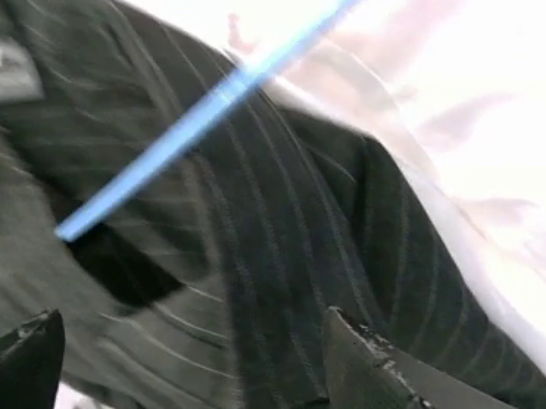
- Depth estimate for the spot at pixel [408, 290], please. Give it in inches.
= 7.6
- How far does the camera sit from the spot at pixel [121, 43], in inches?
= 6.1
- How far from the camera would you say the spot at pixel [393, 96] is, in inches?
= 7.4
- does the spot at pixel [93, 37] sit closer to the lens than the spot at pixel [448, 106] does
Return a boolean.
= True
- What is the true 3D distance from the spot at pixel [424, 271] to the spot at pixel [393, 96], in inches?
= 2.2
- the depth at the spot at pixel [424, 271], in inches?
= 7.6
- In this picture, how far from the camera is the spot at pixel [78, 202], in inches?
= 7.4
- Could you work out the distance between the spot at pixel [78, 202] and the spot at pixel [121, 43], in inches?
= 2.3
